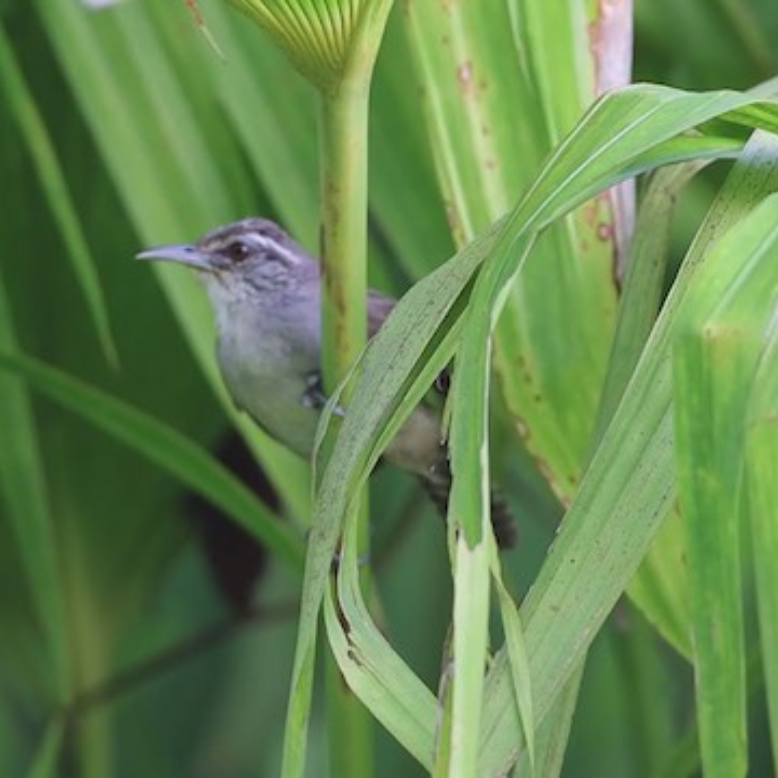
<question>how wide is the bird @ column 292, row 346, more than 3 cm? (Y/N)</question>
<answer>Y</answer>
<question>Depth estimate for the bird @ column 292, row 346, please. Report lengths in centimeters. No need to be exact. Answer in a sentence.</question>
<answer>The scene depth at the bird @ column 292, row 346 is 85 cm.</answer>
